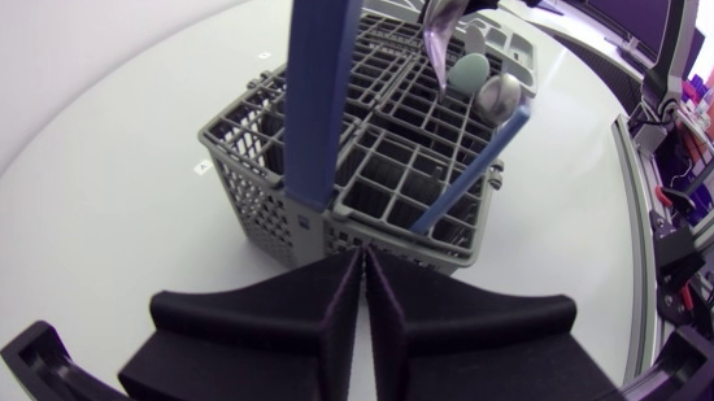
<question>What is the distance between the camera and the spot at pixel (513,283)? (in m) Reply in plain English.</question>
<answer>Relative to the camera, the spot at pixel (513,283) sits at a depth of 0.23 m.</answer>
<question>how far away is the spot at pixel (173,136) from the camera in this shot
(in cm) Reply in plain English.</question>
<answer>The depth of the spot at pixel (173,136) is 29 cm.</answer>
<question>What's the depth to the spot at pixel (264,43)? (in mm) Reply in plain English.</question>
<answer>From the viewpoint of this photo, the spot at pixel (264,43) is 430 mm away.</answer>
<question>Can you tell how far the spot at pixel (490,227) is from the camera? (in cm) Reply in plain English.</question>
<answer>In this image, the depth of the spot at pixel (490,227) is roughly 27 cm.</answer>
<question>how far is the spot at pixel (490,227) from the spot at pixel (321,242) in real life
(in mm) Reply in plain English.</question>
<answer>Going straight from the spot at pixel (321,242) to the spot at pixel (490,227) covers 194 mm.</answer>
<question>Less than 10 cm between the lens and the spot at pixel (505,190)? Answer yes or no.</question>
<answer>no</answer>
